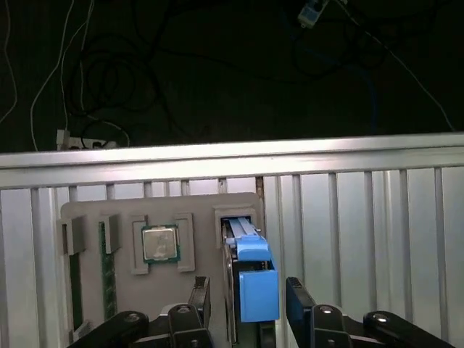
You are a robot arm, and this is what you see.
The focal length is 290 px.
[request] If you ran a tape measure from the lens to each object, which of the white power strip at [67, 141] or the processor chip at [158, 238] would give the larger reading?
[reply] the white power strip
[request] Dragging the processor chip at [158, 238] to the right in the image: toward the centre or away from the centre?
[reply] toward the centre
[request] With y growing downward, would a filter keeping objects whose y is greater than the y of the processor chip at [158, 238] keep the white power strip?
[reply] no
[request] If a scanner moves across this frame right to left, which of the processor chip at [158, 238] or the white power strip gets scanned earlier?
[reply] the processor chip
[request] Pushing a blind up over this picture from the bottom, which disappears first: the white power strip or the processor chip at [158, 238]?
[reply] the processor chip
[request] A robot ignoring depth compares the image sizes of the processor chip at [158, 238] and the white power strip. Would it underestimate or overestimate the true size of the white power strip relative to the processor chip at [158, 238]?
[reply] underestimate
